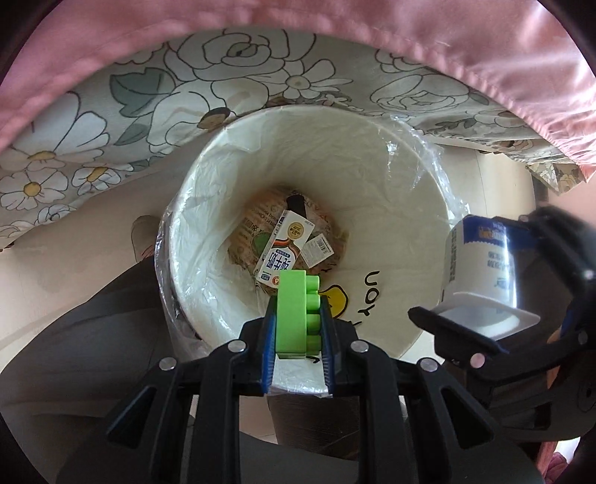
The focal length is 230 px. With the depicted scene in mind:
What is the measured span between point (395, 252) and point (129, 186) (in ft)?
1.636

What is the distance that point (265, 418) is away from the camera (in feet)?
1.568

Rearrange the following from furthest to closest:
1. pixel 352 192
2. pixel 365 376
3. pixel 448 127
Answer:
pixel 352 192 > pixel 448 127 > pixel 365 376

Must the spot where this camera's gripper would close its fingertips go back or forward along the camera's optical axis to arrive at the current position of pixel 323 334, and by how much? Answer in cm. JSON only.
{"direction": "back", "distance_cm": 3.7}

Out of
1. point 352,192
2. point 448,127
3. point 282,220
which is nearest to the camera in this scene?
point 448,127

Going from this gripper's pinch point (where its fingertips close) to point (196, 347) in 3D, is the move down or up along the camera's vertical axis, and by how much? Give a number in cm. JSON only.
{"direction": "down", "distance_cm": 3.6}

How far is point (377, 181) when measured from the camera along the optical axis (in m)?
0.226

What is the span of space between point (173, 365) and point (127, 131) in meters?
0.114

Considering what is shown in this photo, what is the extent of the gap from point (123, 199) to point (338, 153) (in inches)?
16.79

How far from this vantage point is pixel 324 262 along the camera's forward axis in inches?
16.45

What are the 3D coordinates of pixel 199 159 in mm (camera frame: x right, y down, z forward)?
(-70, -61, 138)

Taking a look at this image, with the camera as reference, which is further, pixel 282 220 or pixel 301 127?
pixel 282 220

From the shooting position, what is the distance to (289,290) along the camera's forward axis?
0.111m

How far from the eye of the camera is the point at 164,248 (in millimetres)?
135

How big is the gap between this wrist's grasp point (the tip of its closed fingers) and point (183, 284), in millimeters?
85

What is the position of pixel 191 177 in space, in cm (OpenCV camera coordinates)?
(-7.4, -4.8, 13.7)

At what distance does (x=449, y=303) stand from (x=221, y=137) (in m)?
0.177

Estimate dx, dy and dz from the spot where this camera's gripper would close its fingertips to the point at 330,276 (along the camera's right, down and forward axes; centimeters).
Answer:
(5.1, 1.4, 25.0)

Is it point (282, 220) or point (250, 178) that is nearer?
point (250, 178)

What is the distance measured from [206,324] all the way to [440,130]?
282 mm

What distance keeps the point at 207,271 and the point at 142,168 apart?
11.2cm

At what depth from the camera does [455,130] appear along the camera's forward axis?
0.554 feet

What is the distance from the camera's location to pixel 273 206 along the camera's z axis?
426 millimetres

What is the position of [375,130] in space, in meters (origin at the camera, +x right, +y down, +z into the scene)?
(0.063, -0.098, 0.165)

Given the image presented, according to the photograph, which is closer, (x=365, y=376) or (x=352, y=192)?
(x=365, y=376)

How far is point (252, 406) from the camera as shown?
470 millimetres

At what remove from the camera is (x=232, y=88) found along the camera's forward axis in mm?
110
